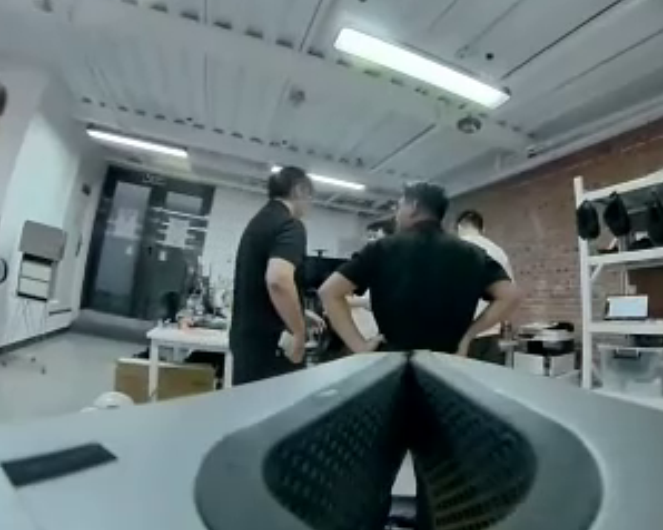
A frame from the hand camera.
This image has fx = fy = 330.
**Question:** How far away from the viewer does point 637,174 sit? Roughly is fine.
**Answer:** 182 centimetres

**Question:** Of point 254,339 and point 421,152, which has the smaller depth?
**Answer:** Point 254,339

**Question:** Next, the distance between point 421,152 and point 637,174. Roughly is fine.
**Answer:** 243 centimetres

